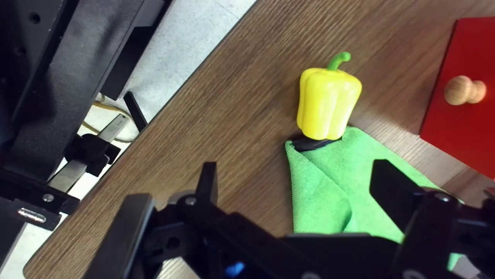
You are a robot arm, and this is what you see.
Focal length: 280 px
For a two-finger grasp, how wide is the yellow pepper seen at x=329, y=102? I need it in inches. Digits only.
1.9

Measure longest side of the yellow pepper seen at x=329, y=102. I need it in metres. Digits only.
0.070

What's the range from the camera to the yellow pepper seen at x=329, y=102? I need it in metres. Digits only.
0.234

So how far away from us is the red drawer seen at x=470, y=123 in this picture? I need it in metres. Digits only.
0.230

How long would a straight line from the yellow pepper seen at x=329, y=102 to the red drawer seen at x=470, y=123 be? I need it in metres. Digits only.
0.114

